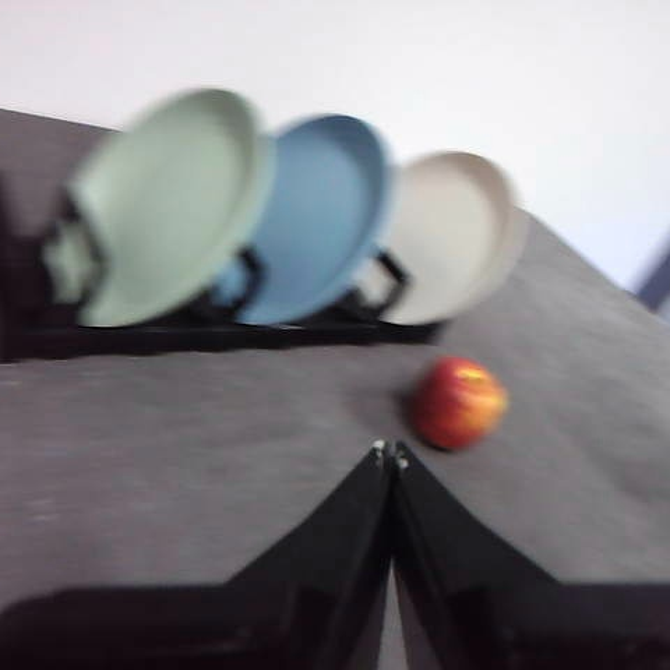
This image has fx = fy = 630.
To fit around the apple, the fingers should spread 81mm.
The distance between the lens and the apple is 509mm.
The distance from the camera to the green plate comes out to 500mm.
